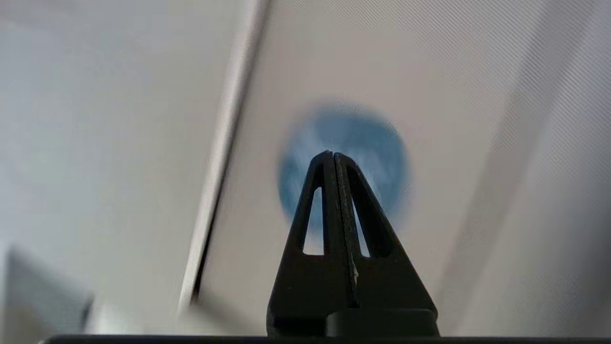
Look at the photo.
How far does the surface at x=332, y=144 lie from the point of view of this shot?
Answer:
In camera coordinates, the surface at x=332, y=144 has a depth of 8.0in.
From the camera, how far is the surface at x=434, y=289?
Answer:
The scene depth at the surface at x=434, y=289 is 7.2in.
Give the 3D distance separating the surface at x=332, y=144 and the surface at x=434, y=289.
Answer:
The estimated distance from the surface at x=434, y=289 to the surface at x=332, y=144 is 4.3in.
